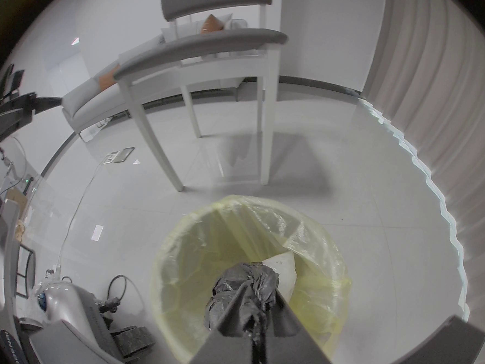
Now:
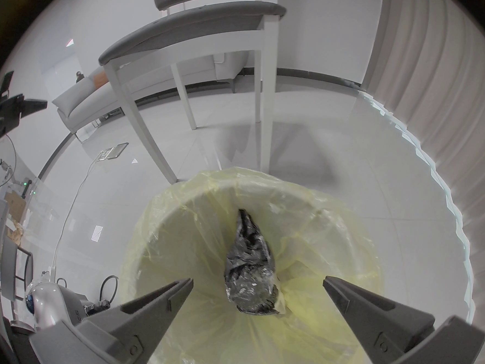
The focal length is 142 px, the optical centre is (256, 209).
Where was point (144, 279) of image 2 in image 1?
[166, 276]
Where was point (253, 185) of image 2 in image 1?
[253, 203]
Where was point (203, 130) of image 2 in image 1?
[207, 139]
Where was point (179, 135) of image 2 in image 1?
[184, 142]
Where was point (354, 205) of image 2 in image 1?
[346, 213]
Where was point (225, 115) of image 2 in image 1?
[228, 124]
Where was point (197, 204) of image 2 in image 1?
[209, 217]
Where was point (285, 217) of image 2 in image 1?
[278, 229]
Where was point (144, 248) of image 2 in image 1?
[166, 252]
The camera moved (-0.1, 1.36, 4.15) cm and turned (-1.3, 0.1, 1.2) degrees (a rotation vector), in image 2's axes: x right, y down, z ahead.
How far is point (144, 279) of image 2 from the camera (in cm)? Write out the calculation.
Match in image 1: (166, 276)
Lens distortion: too large to triangulate
Depth by eye ≈ 10.9 cm
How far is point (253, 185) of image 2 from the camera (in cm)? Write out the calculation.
Match in image 1: (253, 203)
Lens distortion: small
Corrected for the turn = (253, 203) rotated by (1.3, -0.1, -1.2) degrees = (253, 200)
Disparity in y = 200 − 185 = 15 px
Pixels from centre = 200 − 209 = -9 px
Depth = (focal length × move down − pixels from centre × move ahead) / disparity = (142 × 1.36 − (-9) × 4.15) / 15 = (193.12 − (-37.35)) / 15 = 230.47 / 15 = 15.4 cm
